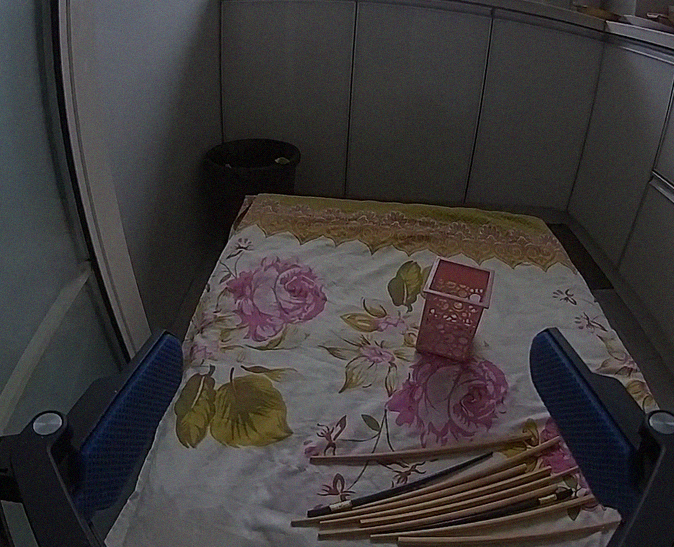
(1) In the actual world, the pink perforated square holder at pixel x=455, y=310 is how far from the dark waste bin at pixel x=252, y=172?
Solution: 27.3 in
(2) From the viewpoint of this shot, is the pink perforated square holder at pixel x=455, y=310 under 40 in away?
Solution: Yes
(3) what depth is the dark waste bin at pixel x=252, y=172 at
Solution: 39.7 in
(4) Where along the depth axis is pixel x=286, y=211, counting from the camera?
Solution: 30.8 in
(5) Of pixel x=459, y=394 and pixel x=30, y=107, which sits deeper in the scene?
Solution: Pixel x=459, y=394
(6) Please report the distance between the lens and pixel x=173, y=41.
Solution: 30.7 in
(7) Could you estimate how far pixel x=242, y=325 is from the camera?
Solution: 21.7 in
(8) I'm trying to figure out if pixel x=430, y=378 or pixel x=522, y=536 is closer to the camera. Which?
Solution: Pixel x=522, y=536
